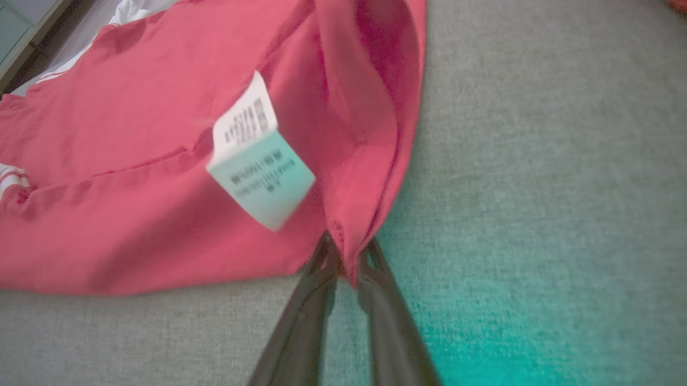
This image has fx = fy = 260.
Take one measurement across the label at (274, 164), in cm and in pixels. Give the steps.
Physical size ~ 4.1 cm
Endpoints: (224, 114), (305, 195)
Size in the image = sqrt((305 - 224)**2 + (195 - 114)**2) = 115 px
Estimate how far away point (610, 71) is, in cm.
9.7
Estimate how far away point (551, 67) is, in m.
0.10
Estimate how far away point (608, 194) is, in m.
0.09
